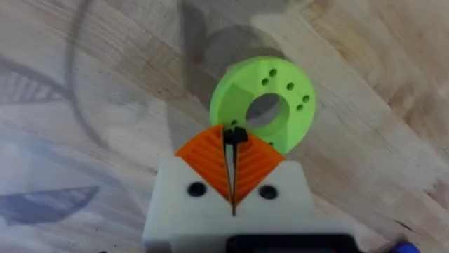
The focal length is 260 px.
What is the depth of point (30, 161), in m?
0.246
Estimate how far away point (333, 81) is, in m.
0.261
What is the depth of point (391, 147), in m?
0.318
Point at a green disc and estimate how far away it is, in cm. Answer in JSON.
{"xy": [281, 77], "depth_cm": 19.2}
